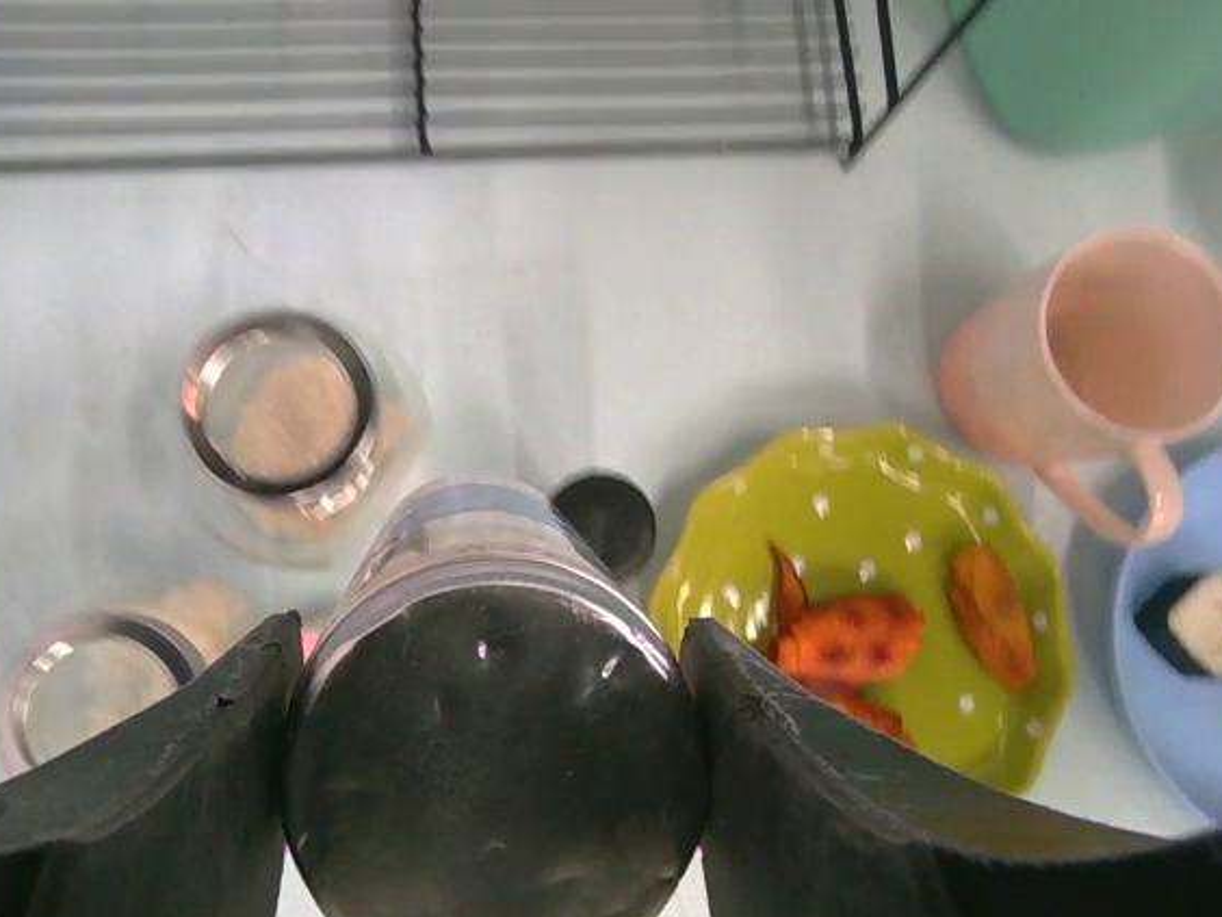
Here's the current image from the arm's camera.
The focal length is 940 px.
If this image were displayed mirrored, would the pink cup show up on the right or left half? left
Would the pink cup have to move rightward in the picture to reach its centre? no
